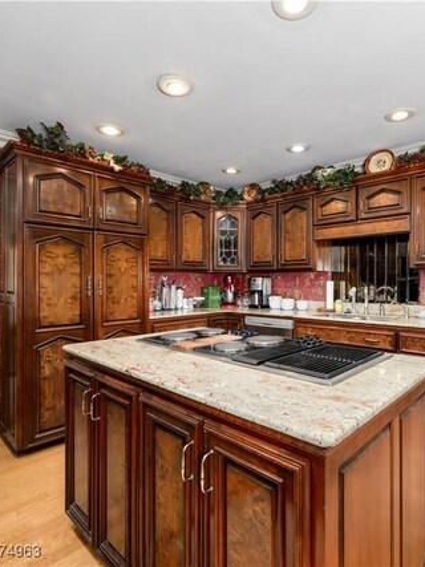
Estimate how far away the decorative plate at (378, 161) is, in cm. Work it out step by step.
Edges: (364, 162), (395, 162)
Physical size: about 28.8 cm
Size in the image = 395 - 364 = 31 px
Focal length: about 340 px
Depth = focal length * physical size / size in the image = 340 * 28.8 / 31 = 315.9 cm
